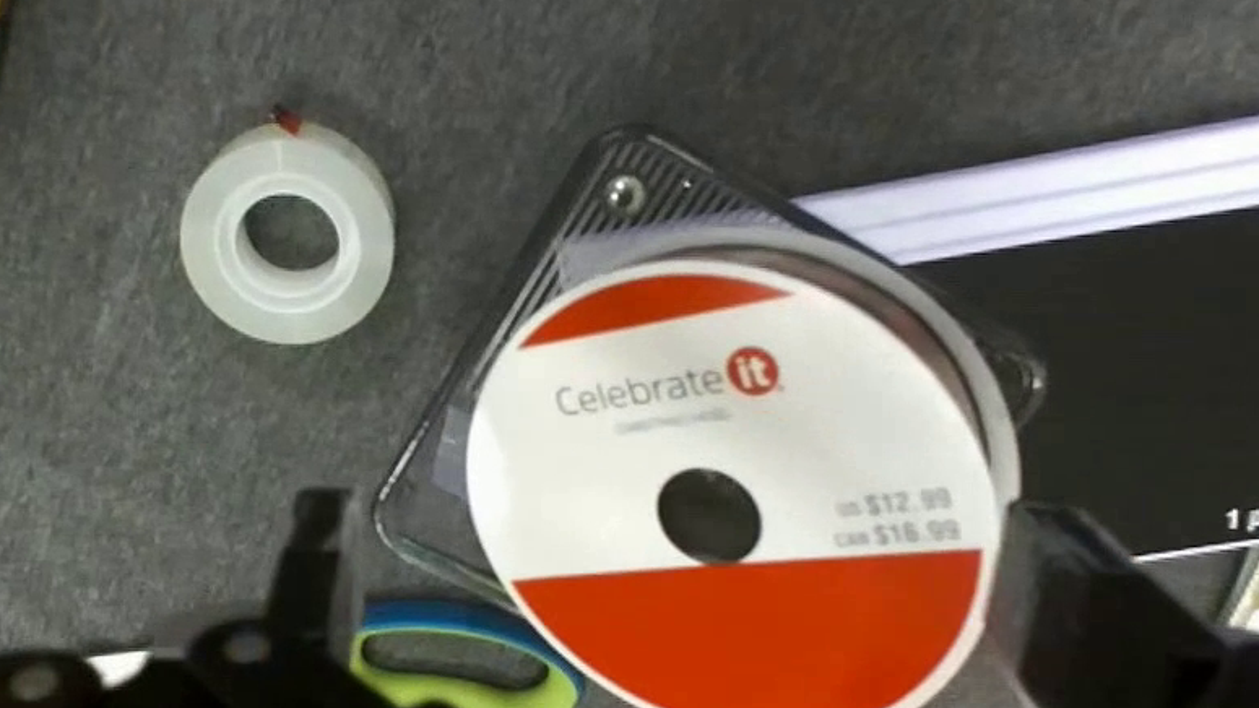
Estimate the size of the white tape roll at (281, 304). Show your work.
True size ≈ 5.5 cm
Edge pixels: (287, 132), (287, 343)
Apparent size = 343 − 132 = 211 px
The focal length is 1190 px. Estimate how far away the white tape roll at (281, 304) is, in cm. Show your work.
Distance from the camera = focal length × true size ÷ apparent size = 1190 × 5.5 ÷ 211 = 31.0 cm
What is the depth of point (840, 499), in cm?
21.5
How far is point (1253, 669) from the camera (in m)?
0.115
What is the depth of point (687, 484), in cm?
22.8
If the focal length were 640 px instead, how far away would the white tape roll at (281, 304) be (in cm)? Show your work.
Distance from the camera = focal length × true size ÷ apparent size = 640 × 5.5 ÷ 211 = 16.7 cm
